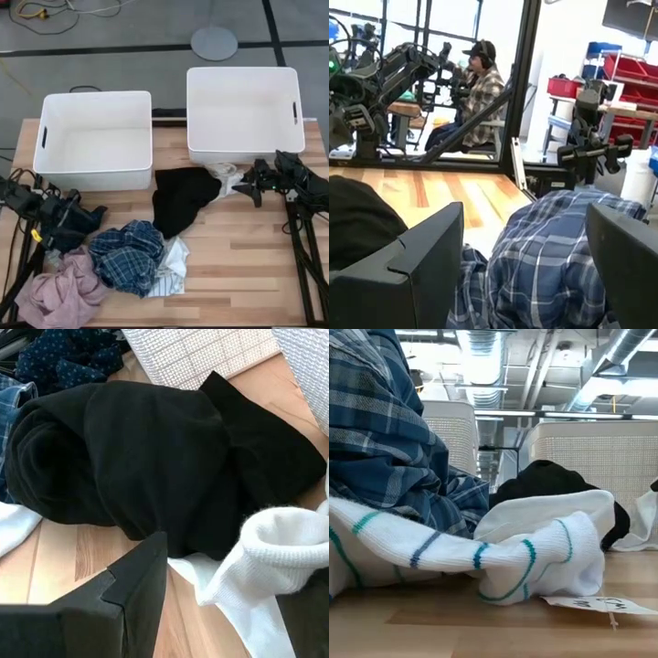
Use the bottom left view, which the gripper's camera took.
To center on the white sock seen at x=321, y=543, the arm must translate right.
